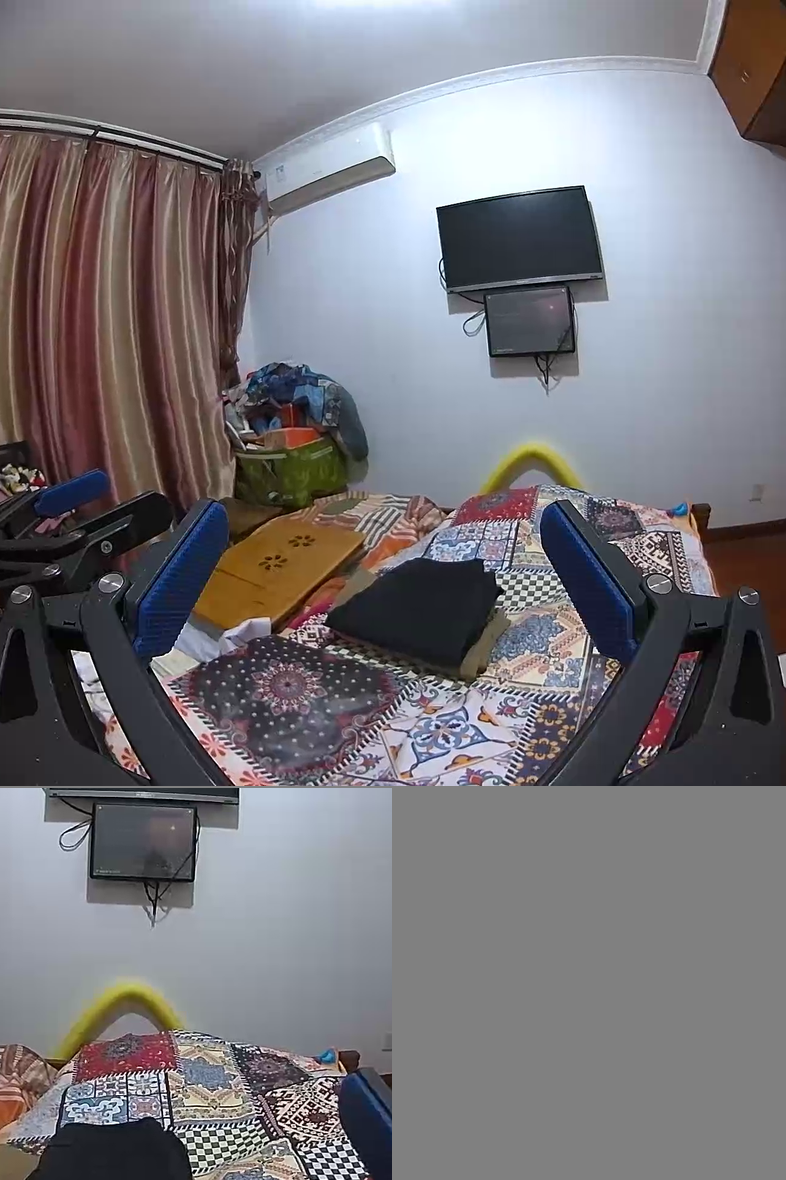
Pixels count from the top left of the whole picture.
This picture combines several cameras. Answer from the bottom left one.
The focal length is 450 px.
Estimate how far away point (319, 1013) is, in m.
1.888
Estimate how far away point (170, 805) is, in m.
1.636
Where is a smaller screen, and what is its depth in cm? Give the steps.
Location: (144, 842)
Edges: (87, 843), (196, 848)
Apparent size = √((196 − 87)² + (848 − 843)²) = 109 px
Actual size ≈ 40.6 cm
Distance from the camera = focal length × actual size / apparent size = 450 × 40.6 / 109 = 167.6 cm
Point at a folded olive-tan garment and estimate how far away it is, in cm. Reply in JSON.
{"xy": [6, 1167], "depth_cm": 60.6}
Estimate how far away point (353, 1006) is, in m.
1.894
